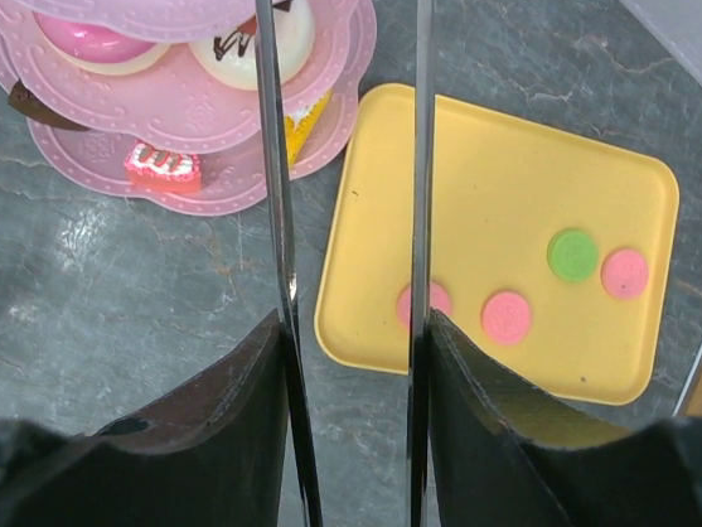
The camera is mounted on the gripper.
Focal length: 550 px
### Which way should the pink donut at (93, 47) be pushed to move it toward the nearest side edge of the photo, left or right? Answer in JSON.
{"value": "left"}

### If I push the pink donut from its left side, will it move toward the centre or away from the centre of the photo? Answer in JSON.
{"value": "toward the centre"}

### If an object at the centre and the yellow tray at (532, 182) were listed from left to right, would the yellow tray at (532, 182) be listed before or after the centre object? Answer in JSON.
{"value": "after"}

